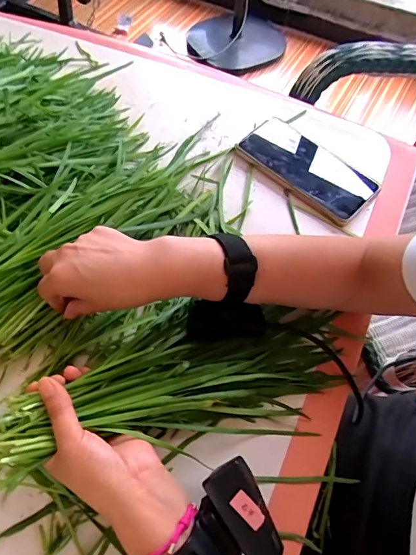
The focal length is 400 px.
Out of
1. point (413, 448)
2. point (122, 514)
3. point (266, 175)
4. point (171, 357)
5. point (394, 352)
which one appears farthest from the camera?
point (394, 352)

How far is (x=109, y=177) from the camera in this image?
0.47 metres

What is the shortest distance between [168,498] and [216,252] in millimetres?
186

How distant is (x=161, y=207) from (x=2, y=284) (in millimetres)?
183

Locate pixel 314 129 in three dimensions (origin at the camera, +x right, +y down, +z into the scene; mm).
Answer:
(135, -187, 530)

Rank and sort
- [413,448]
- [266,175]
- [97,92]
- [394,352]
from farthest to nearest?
[394,352] → [97,92] → [266,175] → [413,448]

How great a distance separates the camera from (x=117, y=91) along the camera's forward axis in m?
0.57

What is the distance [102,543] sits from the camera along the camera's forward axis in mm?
298

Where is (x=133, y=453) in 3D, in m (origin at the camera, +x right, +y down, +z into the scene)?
(-0.054, 0.127, 0.285)

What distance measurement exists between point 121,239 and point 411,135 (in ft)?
6.67

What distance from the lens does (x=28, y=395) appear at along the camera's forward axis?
0.967 ft

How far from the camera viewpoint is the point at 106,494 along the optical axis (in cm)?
26.0

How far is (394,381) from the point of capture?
714 millimetres

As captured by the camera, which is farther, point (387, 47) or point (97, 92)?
point (387, 47)

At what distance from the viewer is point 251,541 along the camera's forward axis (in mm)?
263

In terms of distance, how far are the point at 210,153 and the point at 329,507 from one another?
1.413ft

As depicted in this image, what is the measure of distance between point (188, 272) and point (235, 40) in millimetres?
2089

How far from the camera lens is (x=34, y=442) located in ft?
0.92

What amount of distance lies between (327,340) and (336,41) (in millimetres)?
2274

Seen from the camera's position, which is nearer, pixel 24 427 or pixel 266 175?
pixel 24 427

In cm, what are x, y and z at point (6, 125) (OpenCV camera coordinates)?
(-22.5, -16.9, 44.6)

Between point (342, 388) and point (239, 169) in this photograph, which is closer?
point (342, 388)

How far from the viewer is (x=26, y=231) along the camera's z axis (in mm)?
401
